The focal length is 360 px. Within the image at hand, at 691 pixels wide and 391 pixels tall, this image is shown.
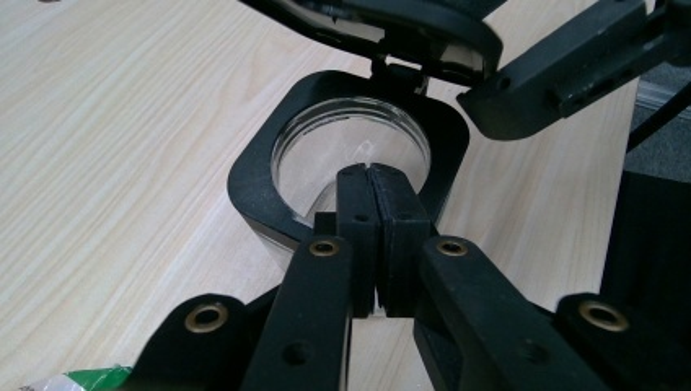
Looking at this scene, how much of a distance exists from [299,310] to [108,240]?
7.99 inches

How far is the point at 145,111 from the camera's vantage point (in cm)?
26.1

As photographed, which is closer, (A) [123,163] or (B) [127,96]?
(A) [123,163]

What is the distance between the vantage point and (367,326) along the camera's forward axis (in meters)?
0.176

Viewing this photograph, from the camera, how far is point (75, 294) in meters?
0.195

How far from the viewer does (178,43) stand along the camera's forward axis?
0.298 meters

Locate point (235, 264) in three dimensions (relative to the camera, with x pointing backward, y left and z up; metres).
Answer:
(-0.197, 0.061, -0.038)

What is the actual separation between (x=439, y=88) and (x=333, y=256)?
8.30 inches

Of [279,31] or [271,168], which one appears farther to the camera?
[279,31]

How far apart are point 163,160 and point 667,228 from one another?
0.356m

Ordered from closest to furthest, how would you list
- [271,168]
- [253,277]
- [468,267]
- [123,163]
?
[468,267], [271,168], [253,277], [123,163]

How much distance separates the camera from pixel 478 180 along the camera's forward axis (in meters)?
0.213

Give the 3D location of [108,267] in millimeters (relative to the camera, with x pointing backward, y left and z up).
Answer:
(-201, 136, -41)

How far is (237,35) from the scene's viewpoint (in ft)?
0.976

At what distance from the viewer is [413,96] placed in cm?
13.0

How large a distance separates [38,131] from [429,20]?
0.299 m

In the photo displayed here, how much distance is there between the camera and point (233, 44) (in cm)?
29.1

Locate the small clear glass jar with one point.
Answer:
[359,150]
